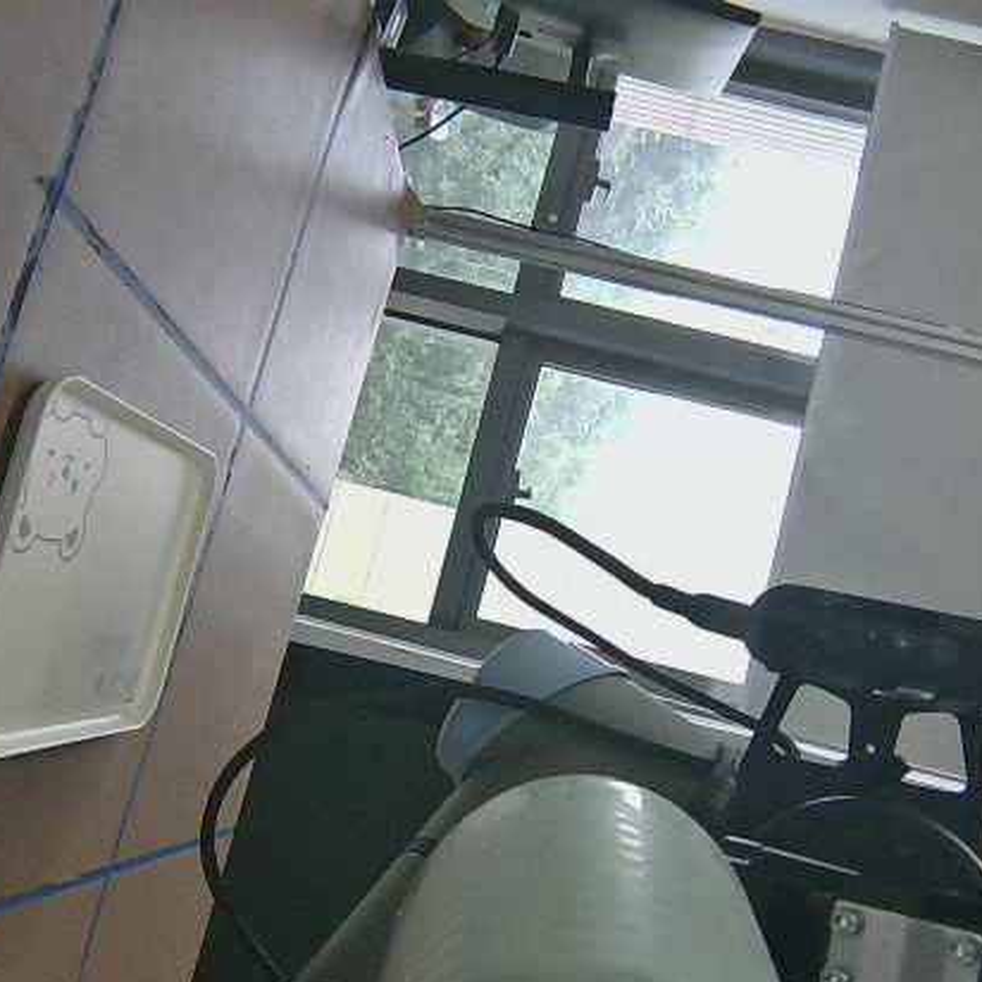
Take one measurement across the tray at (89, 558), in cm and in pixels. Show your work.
Real size ≈ 22.2 cm
Edges: (38, 747), (130, 409)
Size in pixels = √((130 − 38)² + (747 − 409)²) = 350 px
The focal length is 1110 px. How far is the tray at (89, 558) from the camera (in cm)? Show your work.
Depth = focal length × real size / size in pixels = 1110 × 22.2 / 350 = 70.4 cm
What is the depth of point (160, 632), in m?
0.875
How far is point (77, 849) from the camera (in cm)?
82.1
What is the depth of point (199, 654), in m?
0.997
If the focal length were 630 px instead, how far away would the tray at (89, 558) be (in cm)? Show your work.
Depth = focal length × real size / size in pixels = 630 × 22.2 / 350 = 40.0 cm
